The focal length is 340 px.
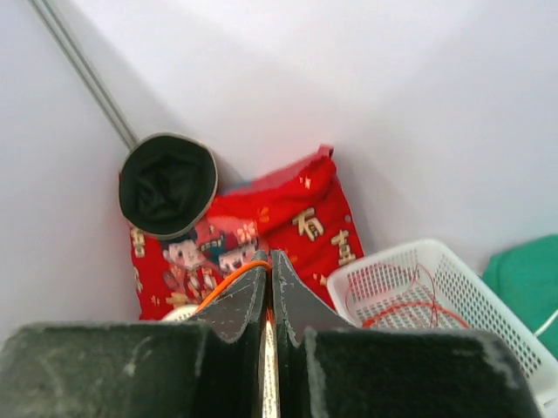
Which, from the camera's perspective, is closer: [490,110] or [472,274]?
[490,110]

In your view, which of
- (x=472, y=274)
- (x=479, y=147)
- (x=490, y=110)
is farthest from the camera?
(x=472, y=274)

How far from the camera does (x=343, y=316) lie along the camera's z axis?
2.144ft

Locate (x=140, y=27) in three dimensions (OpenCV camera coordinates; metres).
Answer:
(-0.290, -0.387, 0.709)

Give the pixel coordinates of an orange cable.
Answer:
[228, 280]

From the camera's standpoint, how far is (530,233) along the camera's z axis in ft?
2.214

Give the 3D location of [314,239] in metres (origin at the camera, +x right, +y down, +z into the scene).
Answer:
(0.074, 0.059, 0.717)

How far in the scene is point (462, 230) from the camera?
73.2cm

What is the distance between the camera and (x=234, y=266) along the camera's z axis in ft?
2.488

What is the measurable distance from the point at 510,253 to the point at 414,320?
23.1 centimetres

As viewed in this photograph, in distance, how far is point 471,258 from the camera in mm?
773

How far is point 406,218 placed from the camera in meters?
0.770

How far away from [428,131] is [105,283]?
854mm

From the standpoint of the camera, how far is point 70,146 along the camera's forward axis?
0.796 metres

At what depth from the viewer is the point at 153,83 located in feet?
2.609

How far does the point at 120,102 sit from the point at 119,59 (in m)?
0.121

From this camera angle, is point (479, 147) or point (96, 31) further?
point (96, 31)

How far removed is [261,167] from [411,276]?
16.94 inches
